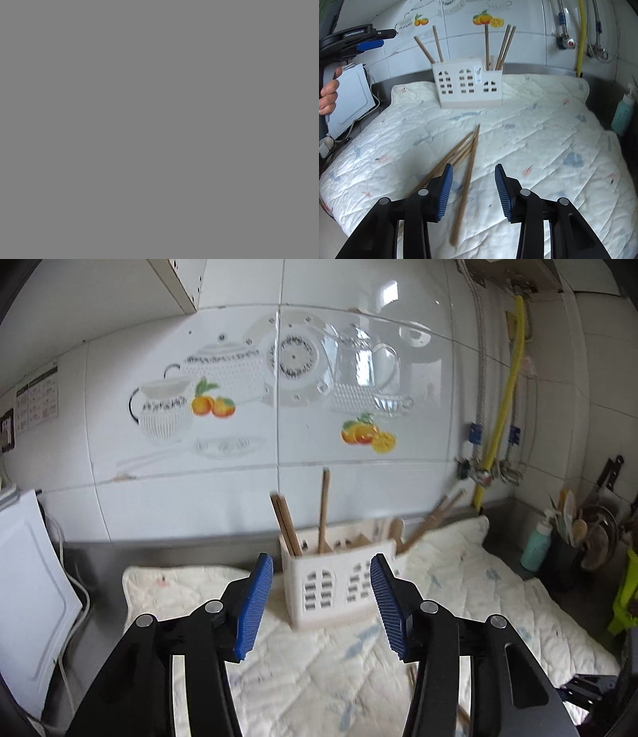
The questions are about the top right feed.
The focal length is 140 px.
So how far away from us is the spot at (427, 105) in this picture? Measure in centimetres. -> Depth: 44.3 centimetres.
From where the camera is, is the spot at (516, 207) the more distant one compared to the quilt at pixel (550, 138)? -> nope
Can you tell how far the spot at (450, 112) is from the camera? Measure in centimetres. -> Somewhere near 37.7 centimetres.
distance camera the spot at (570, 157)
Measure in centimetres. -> 20.4 centimetres from the camera.
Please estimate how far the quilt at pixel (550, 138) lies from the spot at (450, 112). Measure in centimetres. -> Best guess: 26.7 centimetres.
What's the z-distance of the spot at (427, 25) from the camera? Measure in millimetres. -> The depth is 356 millimetres.
